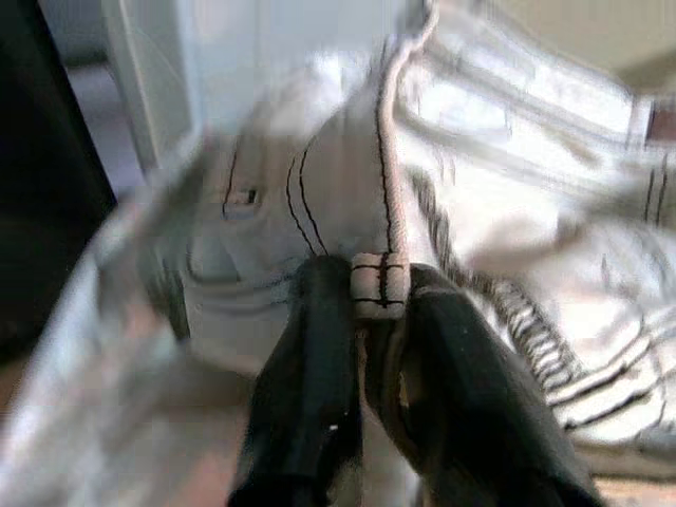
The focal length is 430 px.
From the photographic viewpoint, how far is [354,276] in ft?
0.262

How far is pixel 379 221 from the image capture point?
0.091 m

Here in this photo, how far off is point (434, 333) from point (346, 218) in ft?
0.111

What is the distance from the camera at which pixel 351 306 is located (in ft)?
0.235

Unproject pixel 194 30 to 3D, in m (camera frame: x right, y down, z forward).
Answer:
(-0.102, -0.155, 0.304)

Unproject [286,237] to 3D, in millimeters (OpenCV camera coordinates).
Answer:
(-14, -3, 118)

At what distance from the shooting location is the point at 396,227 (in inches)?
3.63

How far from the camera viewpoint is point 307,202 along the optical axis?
113mm

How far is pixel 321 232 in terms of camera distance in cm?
9.7

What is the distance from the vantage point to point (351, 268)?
7.9cm

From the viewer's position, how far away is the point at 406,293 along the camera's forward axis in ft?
0.267

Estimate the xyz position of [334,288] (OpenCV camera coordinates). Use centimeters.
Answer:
(-0.1, 0.7, 7.3)

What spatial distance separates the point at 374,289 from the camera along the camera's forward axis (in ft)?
0.266
